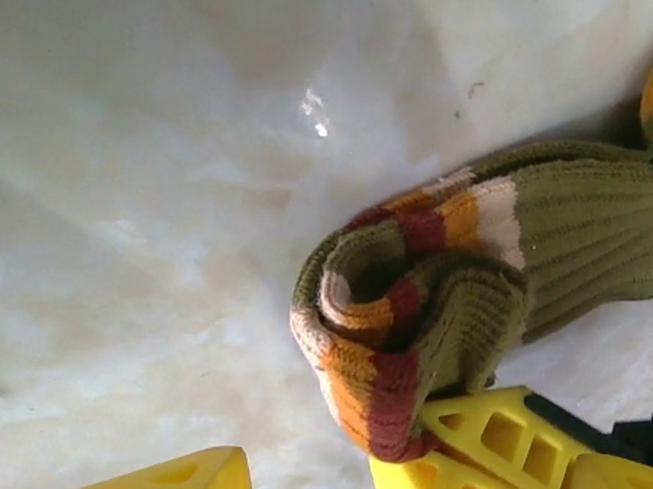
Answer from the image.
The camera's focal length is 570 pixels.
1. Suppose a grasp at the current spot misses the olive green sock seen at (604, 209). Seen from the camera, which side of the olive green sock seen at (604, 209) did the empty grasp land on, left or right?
Left.
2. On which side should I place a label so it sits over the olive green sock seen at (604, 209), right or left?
Right.
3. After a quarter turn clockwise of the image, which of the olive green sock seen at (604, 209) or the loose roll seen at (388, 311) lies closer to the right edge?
The olive green sock.
